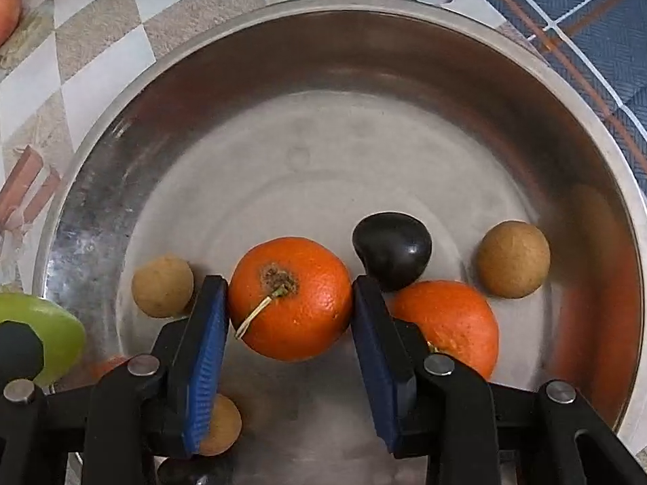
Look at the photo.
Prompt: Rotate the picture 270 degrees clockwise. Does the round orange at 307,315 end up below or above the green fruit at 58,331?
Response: above

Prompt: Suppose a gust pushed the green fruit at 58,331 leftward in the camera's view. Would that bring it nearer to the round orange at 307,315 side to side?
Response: no

